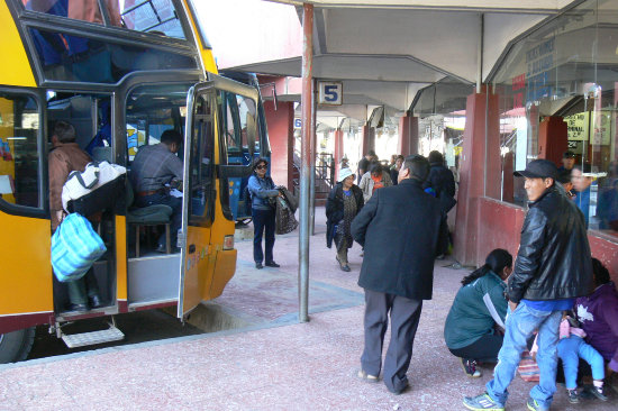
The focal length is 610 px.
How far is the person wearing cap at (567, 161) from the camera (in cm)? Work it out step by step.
Edges: (570, 151), (566, 170)
Real size ≈ 23.0 cm
Apparent size = sqrt((570 - 566)^2 + (170 - 151)^2) = 19 px
Depth = focal length * real size / apparent size = 610 * 23.0 / 19 = 738.4 cm
